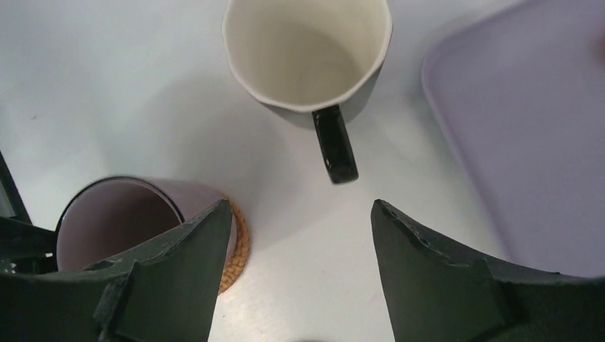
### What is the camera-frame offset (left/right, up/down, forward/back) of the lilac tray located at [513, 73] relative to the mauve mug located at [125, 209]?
Right by 28.7 centimeters, up by 10.2 centimeters, forward by 0.9 centimeters.

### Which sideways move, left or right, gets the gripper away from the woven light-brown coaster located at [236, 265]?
Right.

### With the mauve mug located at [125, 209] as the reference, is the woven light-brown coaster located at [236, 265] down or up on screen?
Down.

